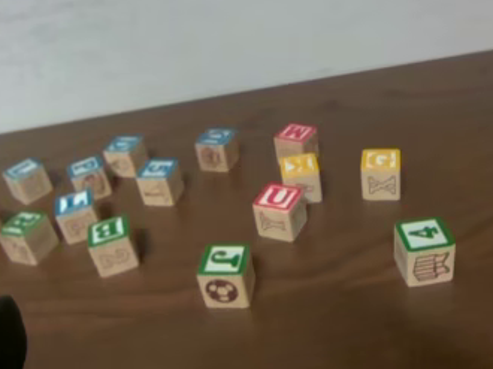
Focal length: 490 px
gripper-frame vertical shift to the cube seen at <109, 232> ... 12.8 cm down.
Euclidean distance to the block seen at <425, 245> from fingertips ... 23.2 cm.
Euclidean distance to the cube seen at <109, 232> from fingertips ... 29.0 cm.
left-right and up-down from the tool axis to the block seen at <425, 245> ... 10.2 cm right, then 10.3 cm down.
